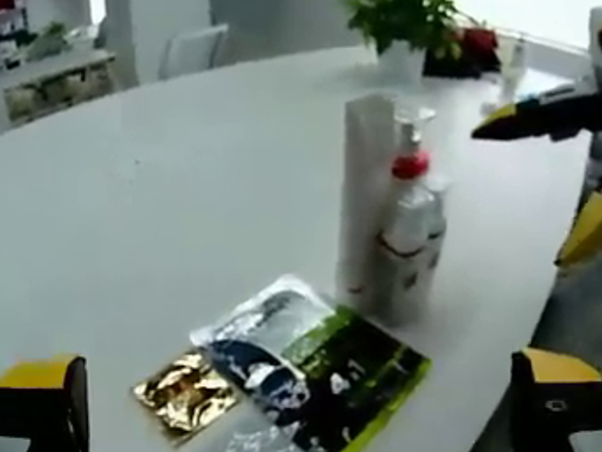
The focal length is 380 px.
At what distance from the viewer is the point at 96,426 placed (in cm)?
21.5

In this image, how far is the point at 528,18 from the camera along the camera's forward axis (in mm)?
1676

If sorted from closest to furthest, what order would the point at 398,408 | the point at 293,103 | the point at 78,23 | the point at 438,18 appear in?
1. the point at 398,408
2. the point at 293,103
3. the point at 438,18
4. the point at 78,23

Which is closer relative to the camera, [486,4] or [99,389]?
[99,389]

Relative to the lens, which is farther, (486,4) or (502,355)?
(486,4)

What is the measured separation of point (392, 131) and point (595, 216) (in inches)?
5.80

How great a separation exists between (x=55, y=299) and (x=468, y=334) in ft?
1.29

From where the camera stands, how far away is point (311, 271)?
1.198ft

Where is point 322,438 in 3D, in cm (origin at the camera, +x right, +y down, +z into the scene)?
(1.5, 14.2, 22.2)

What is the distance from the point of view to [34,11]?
3654 mm

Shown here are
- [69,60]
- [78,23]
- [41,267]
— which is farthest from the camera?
[78,23]

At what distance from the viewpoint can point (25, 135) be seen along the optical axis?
2.426 ft

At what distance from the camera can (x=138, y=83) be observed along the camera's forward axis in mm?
2413

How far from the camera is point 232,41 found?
3.11 meters

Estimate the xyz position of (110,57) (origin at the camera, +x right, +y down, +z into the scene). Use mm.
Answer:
(-1197, -1046, 1961)

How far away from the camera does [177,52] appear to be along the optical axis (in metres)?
1.12

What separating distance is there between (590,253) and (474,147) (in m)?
0.53

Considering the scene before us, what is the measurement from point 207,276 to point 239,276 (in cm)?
3.1

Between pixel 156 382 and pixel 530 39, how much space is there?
7.793 feet

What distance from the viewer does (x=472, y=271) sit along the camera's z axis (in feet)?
1.17

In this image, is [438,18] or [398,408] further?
[438,18]

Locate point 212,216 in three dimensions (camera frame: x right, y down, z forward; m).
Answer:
(-0.106, -0.011, 0.443)

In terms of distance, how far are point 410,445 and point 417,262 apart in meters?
0.13
